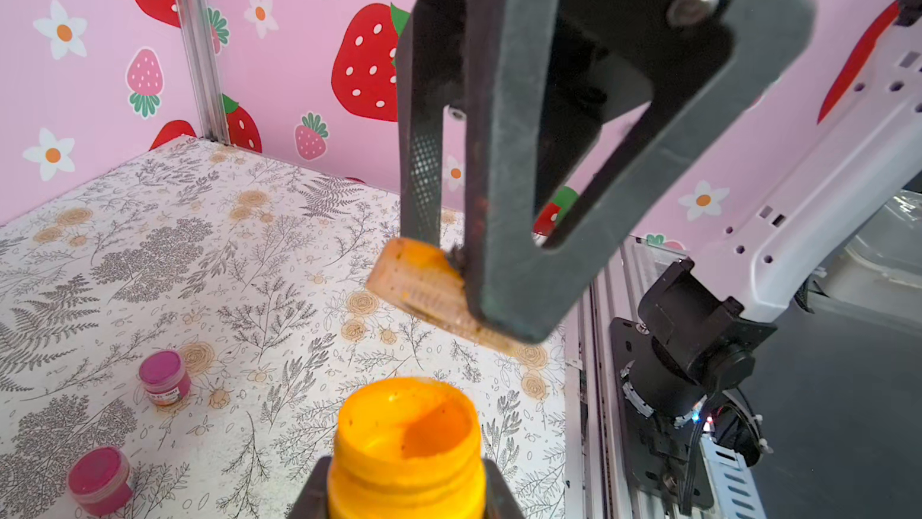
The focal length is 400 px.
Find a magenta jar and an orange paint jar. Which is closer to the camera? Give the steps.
Magenta jar: at (98, 474), depth ≈ 27.4 cm
Orange paint jar: at (406, 487), depth ≈ 6.5 cm
Compare the depths: 6.5 < 27.4
Closer to the camera: orange paint jar
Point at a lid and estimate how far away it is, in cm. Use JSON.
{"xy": [161, 368], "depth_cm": 34.0}
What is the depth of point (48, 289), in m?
0.430
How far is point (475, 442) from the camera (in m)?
0.072
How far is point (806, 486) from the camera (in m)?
0.364
